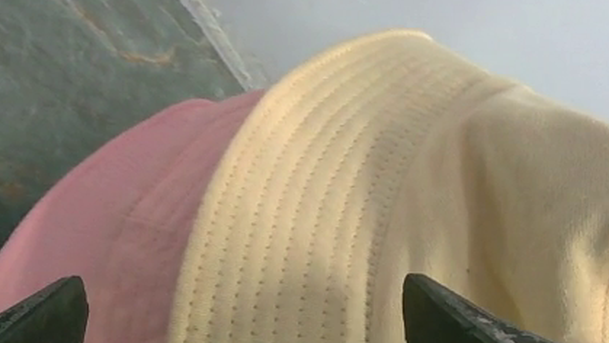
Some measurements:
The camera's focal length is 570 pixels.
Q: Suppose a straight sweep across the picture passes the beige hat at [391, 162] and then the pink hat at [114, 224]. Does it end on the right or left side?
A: left
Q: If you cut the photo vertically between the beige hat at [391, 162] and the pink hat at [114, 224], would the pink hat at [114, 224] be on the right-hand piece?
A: no
